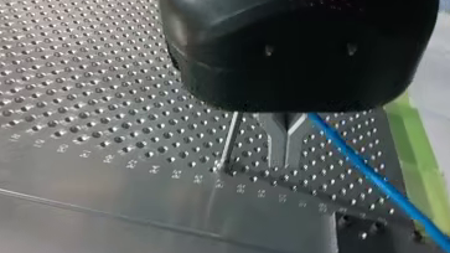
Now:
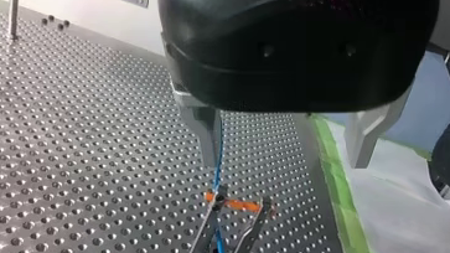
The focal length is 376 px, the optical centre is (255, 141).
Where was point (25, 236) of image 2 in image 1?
[113, 78]
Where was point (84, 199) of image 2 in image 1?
[155, 55]
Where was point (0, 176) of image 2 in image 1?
[88, 36]
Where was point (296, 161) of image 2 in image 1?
hidden
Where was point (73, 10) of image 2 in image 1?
out of view
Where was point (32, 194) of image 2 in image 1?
[115, 49]
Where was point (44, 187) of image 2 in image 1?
[122, 45]
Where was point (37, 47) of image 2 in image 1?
out of view
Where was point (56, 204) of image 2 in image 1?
[134, 57]
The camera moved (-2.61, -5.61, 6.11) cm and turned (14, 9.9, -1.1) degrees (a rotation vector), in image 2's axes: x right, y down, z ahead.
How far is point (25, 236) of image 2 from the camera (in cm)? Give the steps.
In image 1: (113, 78)
Lens distortion: small
Without the rotation = (113, 78) rotated by (-14, -9.9, 1.1) degrees = (35, 166)
Parallax in y = 166 - 236 = -70 px
Pixels from centre = 166 - 141 = 25 px
Depth = (focal length · move down - pixels from centre · move ahead) / parallax = (376 · (-5.61) - 25 · 6.11) / (-70) = (-2109.36 - 152.75) / (-70) = -2262.11 / (-70) = 32.3 cm
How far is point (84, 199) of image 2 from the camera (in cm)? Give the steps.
In image 1: (155, 55)
Lens distortion: small
Without the rotation = (155, 55) rotated by (-14, -9.9, 1.1) degrees = (86, 144)
Parallax in y = 144 - 199 = -55 px
Pixels from centre = 144 - 141 = 3 px
Depth = (focal length · move down - pixels from centre · move ahead) / parallax = (376 · (-5.61) - 3 · 6.11) / (-55) = (-2109.36 - 18.33) / (-55) = -2127.69 / (-55) = 38.7 cm
